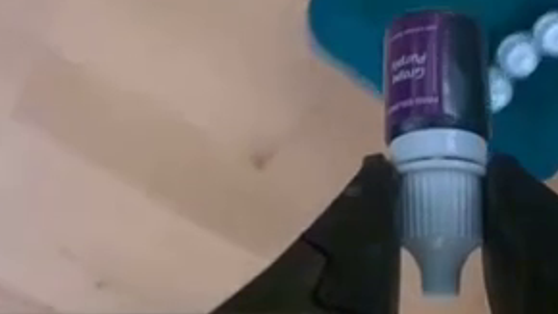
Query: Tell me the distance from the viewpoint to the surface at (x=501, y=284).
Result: 89 millimeters
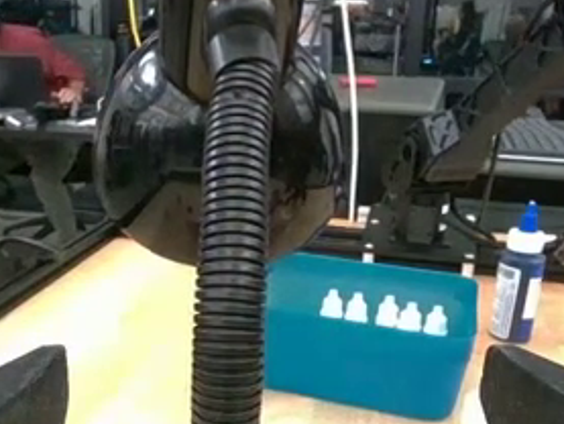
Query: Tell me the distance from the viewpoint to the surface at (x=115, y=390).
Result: 457 millimeters
